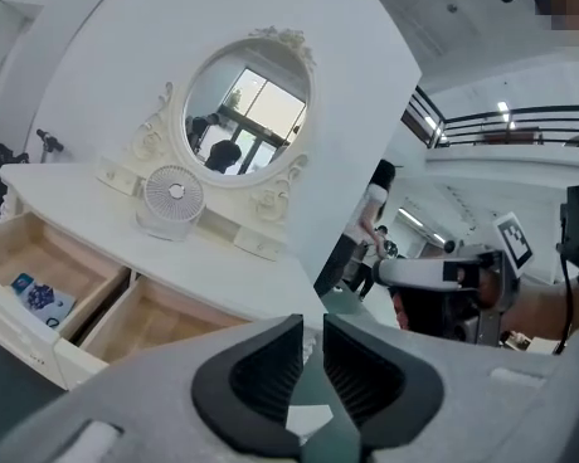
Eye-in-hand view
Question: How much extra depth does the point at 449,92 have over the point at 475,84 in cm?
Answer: 43.7 centimeters

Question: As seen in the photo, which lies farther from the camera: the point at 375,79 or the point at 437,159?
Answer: the point at 437,159

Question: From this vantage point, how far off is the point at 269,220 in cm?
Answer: 76.1 centimeters

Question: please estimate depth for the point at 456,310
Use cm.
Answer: 14.1 centimeters

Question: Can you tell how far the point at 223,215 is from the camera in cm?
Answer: 61.2 centimeters

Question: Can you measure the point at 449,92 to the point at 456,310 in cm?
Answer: 416.7 centimeters

